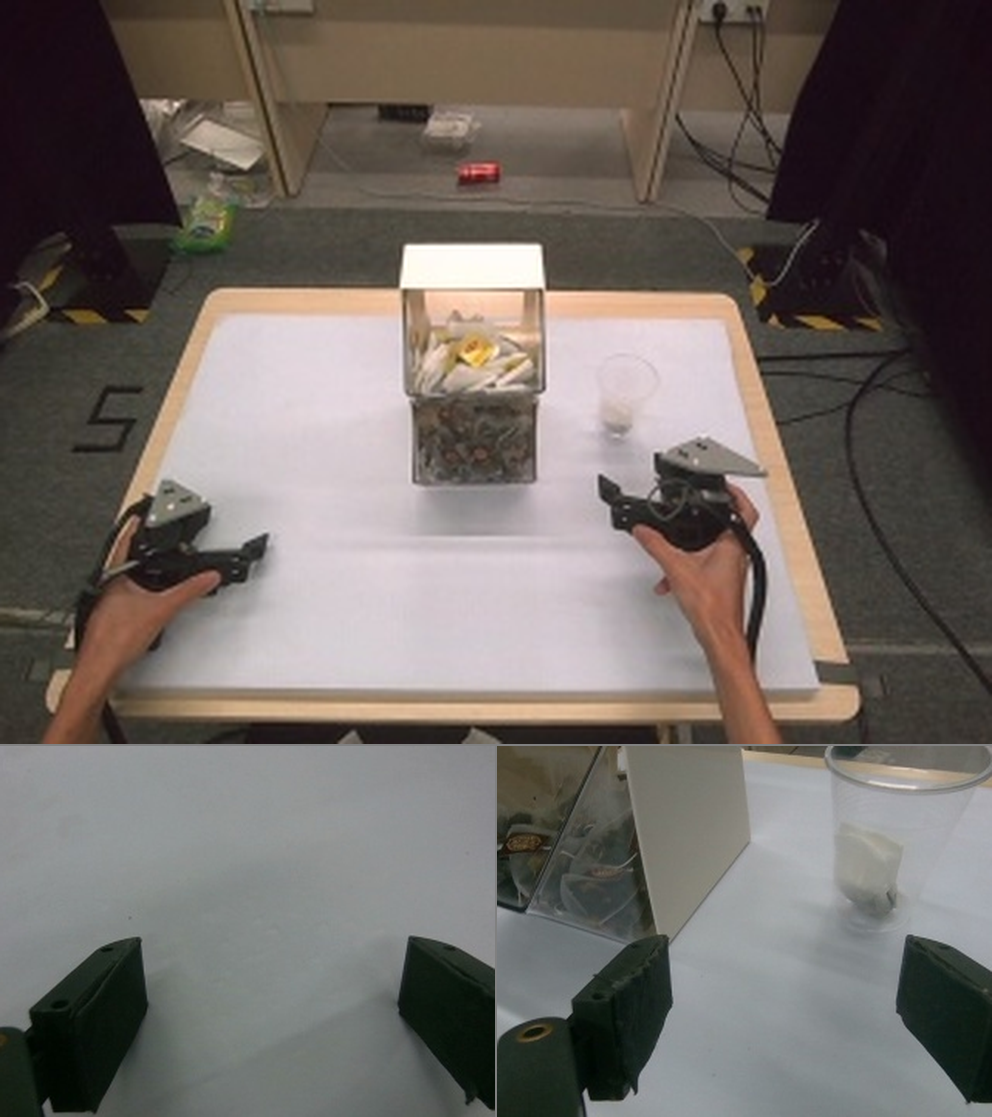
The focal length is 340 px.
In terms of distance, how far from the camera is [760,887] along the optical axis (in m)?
0.235

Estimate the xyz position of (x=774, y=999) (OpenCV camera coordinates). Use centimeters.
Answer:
(1.6, 3.5, 17.7)

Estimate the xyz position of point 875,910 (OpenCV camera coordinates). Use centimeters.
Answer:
(7.4, -1.2, 18.7)

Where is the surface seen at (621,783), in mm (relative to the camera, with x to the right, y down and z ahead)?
(-54, -65, 148)

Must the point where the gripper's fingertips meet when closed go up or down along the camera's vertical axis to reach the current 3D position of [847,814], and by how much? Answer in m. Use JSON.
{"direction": "up", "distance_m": 0.060}

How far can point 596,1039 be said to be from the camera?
0.221 feet

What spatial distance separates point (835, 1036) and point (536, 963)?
0.181m

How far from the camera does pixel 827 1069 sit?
0.151m

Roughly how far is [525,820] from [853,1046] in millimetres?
225

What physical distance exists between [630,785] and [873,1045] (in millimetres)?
161

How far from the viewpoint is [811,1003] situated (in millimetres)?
173

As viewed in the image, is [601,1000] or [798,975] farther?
[798,975]

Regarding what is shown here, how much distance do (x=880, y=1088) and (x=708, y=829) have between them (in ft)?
0.553

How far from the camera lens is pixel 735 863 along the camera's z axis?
0.253m

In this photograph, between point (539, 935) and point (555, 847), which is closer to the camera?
point (555, 847)

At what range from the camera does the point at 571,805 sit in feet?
0.427

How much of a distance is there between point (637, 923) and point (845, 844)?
12.0 cm

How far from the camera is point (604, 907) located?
0.171 m

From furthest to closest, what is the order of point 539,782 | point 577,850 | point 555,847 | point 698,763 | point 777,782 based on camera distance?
point 777,782 > point 539,782 > point 698,763 > point 577,850 > point 555,847

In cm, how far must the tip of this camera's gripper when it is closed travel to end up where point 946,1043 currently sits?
5.4

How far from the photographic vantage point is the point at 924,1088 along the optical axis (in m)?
0.142

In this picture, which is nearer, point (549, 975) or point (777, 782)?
point (549, 975)

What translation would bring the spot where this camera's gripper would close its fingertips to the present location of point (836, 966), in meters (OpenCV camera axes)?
(0.040, 0.013, 0.074)

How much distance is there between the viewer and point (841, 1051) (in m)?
0.156

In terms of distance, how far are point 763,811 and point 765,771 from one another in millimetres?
84

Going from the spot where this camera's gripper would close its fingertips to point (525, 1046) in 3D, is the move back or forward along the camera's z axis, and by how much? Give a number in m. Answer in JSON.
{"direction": "back", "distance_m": 0.052}

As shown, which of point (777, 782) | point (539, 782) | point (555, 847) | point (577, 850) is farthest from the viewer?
point (777, 782)
